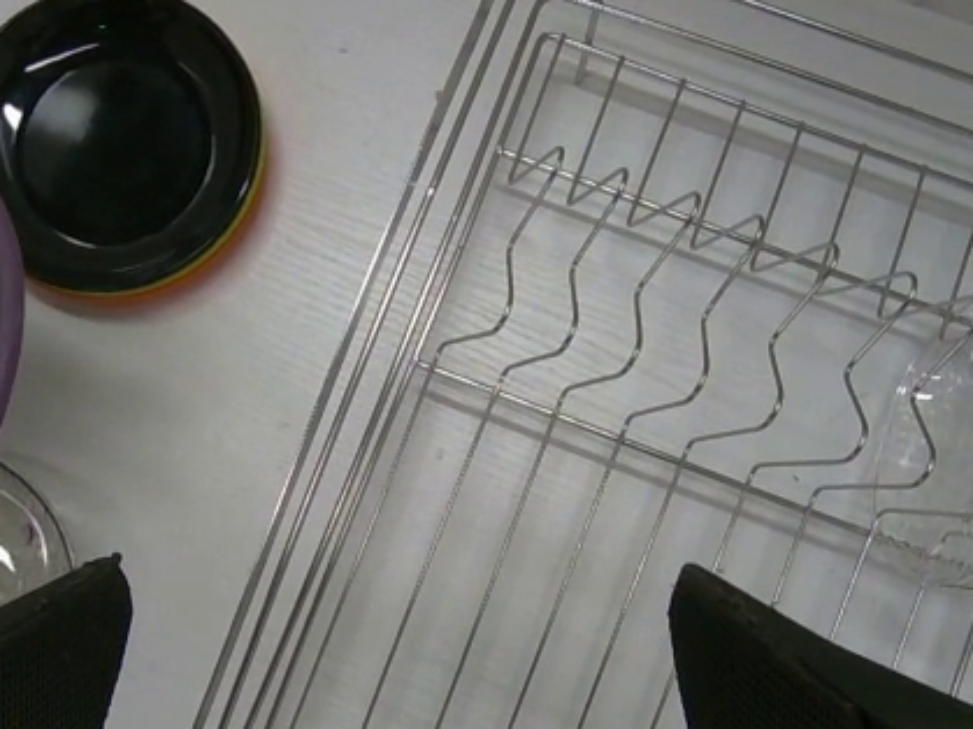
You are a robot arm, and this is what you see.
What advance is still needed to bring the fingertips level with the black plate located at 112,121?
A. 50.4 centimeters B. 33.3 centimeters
B. 33.3 centimeters
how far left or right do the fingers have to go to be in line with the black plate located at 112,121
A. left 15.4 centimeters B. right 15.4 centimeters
A. left 15.4 centimeters
